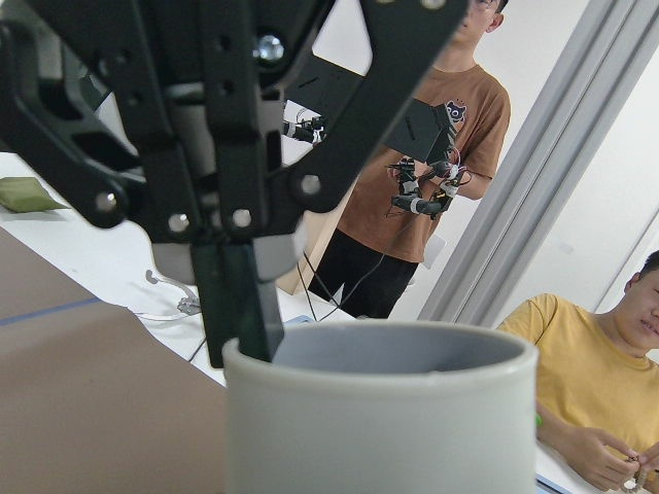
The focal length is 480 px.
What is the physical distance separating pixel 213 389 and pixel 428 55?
518mm

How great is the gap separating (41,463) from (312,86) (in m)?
0.954

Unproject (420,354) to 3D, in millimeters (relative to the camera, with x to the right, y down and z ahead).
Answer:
(32, 39, 169)

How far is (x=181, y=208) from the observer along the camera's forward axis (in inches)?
4.62

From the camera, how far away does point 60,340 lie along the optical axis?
1.685ft

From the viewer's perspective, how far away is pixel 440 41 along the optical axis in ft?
0.321

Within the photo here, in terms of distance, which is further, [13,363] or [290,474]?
[13,363]

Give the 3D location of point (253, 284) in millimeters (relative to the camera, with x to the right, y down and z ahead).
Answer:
(-20, 10, 123)

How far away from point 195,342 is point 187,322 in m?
0.059

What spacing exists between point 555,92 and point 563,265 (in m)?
2.006

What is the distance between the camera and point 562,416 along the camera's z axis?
113.8cm

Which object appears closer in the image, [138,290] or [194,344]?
[194,344]

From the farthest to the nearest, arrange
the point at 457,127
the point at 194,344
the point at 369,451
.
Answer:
the point at 457,127 → the point at 194,344 → the point at 369,451

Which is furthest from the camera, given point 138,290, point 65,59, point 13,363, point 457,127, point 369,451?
point 457,127

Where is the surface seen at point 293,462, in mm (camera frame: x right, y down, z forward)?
(-8, 47, 103)

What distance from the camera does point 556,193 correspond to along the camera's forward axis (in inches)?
15.45

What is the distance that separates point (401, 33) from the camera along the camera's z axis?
0.320ft

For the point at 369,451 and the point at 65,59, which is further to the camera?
the point at 65,59

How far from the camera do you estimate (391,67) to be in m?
0.101

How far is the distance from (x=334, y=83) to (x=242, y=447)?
108.4 cm

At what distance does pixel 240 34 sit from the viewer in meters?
0.100

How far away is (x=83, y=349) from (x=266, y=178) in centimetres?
49.2

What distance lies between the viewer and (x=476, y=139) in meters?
1.525
